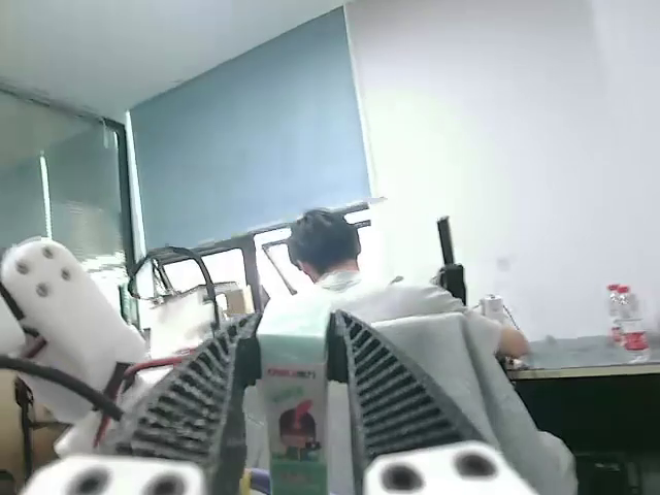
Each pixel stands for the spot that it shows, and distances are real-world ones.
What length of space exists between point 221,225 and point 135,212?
745 millimetres

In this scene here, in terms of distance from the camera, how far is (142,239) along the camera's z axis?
289.3cm

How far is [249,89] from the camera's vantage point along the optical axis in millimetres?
2486

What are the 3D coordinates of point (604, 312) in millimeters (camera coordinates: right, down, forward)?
(940, 241, 1575)

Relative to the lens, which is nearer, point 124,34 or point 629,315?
point 629,315

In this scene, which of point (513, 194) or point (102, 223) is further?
point (102, 223)

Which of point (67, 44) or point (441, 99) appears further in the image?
point (67, 44)

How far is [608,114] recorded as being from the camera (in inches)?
63.07

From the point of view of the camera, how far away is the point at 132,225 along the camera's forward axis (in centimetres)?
293.7

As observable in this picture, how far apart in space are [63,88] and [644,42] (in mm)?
2883

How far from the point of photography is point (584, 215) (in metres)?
1.630

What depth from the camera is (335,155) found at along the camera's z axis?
7.153 feet

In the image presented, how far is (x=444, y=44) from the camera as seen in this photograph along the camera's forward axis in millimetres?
1936

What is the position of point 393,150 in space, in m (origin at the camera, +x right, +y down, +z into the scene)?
(0.302, -0.396, 2.037)

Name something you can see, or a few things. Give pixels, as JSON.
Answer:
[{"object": "small mint-and-white block", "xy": [297, 414]}]

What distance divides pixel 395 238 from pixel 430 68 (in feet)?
2.385

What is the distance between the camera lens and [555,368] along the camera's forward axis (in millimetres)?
1318

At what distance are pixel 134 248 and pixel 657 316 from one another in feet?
8.745
